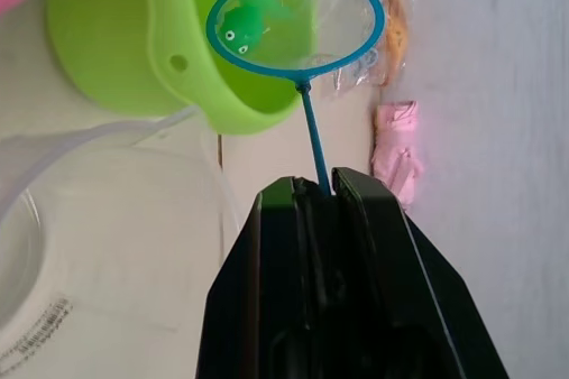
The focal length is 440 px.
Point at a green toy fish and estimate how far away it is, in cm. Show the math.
Location: (241, 27)
Edges: (234, 8), (281, 14)
Apparent span = √((281 − 234)² + (14 − 8)²) = 47 px
Real span ≈ 2.0 cm
Depth = focal length × real span / apparent span = 440 × 2.0 / 47 = 18.7 cm
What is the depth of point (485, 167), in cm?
62.7
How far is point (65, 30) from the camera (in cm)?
19.5
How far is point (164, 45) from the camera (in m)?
0.163
